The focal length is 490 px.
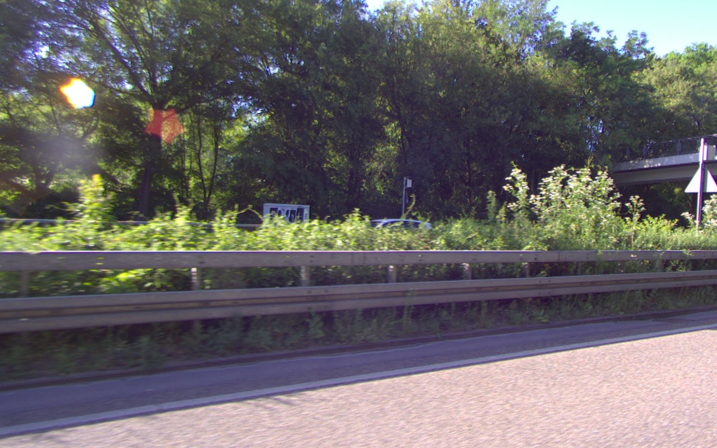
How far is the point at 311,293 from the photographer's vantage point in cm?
618

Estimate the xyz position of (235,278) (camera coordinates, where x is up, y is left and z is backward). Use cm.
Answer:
(-67, 156, -637)

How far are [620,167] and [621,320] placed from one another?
30.6 metres

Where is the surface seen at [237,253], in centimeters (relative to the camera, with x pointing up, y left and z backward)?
(-33, 142, -593)

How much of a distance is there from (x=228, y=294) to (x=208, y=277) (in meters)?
0.53

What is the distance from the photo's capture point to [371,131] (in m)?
27.0

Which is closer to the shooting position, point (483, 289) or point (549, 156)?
point (483, 289)

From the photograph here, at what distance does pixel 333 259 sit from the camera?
6.44m

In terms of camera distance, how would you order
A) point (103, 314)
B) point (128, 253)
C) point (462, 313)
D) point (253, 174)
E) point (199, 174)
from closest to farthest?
1. point (103, 314)
2. point (128, 253)
3. point (462, 313)
4. point (253, 174)
5. point (199, 174)

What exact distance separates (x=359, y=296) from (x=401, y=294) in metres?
0.64

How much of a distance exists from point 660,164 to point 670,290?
26.5 metres

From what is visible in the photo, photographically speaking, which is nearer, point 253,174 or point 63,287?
point 63,287

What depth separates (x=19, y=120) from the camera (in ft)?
83.9

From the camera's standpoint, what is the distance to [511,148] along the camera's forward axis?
28195mm

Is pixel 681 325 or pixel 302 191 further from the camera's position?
pixel 302 191

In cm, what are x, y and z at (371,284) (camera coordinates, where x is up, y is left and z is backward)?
(-77, -17, -646)

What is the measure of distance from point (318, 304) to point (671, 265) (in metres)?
8.76

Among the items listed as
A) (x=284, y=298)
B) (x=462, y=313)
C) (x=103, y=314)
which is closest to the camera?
(x=103, y=314)

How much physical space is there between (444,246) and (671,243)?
590cm

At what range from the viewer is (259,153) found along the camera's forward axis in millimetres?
23621

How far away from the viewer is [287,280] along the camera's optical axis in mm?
6902

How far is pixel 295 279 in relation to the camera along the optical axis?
22.6 ft

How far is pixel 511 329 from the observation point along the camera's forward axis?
285 inches
